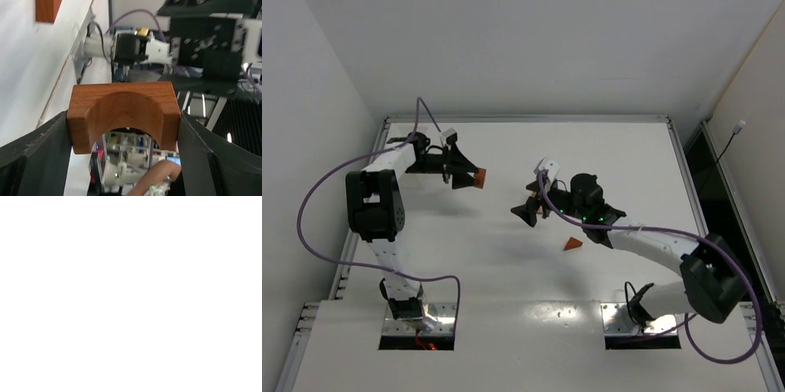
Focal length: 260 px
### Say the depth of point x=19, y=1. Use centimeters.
34.4

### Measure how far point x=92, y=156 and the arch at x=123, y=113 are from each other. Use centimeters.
88.6

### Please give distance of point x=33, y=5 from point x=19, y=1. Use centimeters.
4.0

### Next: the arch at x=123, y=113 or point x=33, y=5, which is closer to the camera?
arch at x=123, y=113

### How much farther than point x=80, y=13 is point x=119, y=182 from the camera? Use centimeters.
65.0

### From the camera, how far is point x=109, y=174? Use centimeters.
124.3

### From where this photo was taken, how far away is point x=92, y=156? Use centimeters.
100.3

